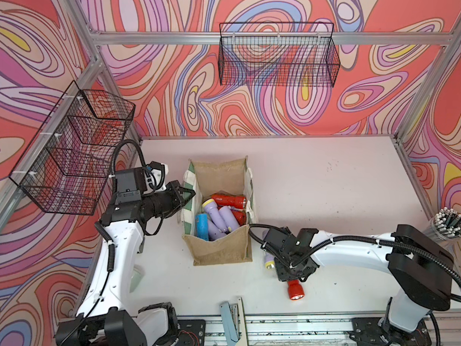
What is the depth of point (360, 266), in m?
0.53
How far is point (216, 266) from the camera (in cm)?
86.8
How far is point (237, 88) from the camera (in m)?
1.08
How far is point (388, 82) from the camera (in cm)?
105.2
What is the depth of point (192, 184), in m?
0.82
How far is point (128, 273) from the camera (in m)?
0.48
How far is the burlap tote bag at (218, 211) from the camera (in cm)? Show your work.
Actual size ≈ 19.7 cm
Edges: (181, 213), (254, 209)
Size in pixels = √((254 - 181)² + (213 - 209)²) = 73 px
Focal length ≈ 280 px
Depth = focal length · actual size / size in pixels = 280 · 19.7 / 73 = 75.6 cm
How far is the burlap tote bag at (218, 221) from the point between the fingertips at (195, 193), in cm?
15.2
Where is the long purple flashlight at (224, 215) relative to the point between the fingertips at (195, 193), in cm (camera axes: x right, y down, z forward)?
7.3, 8.0, 9.1
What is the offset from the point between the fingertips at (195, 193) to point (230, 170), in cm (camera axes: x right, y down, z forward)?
9.3, -6.6, 6.6
